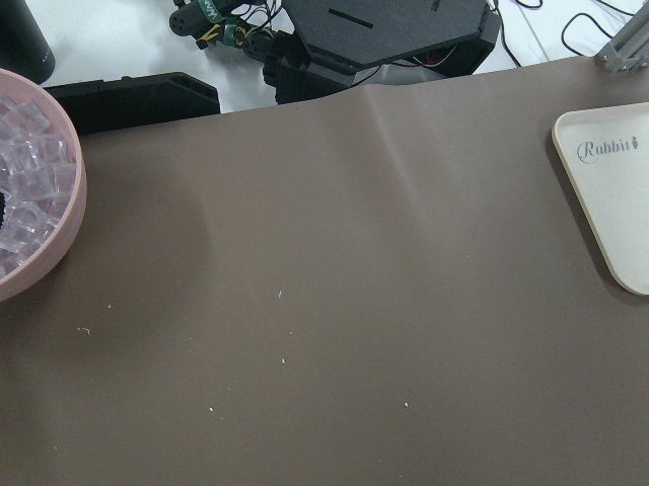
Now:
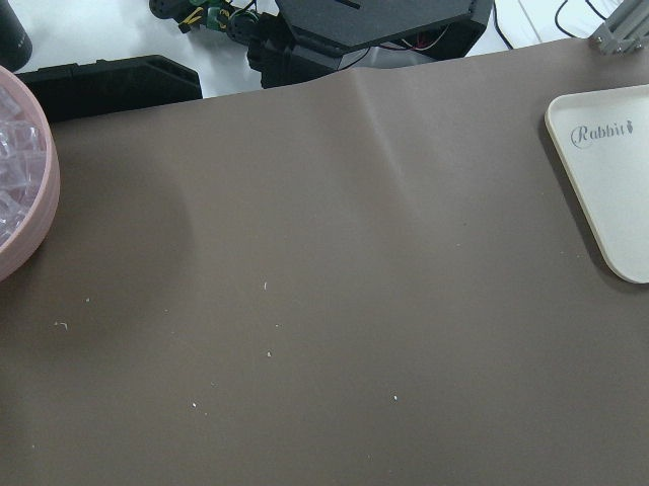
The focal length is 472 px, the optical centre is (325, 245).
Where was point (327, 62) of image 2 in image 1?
[340, 79]
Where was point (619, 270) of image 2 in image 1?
[623, 282]
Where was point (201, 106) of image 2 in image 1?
[219, 121]
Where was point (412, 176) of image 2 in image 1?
[422, 190]
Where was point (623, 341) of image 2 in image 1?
[629, 353]
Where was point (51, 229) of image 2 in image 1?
[75, 238]
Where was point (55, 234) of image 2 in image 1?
[79, 243]
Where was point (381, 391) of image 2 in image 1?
[392, 398]
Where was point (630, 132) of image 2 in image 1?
[635, 148]
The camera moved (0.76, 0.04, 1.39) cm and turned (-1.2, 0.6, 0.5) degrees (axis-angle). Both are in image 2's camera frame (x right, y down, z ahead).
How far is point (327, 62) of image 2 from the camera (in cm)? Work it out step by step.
Match in image 1: (340, 79)
Lens distortion: small
Corrected for the turn = (340, 79) rotated by (1.2, -0.6, -0.5) degrees = (334, 68)
Parallax in x = 334 - 327 = 7 px, too small to triangulate
Depth by eye ~ 49.7 cm
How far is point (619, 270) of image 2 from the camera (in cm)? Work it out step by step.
Match in image 1: (623, 282)
Lens distortion: small
Corrected for the turn = (623, 282) rotated by (1.2, -0.6, -0.5) degrees = (616, 269)
Parallax in x = 616 - 619 = -3 px, too small to triangulate
Depth by eye ~ 46.6 cm
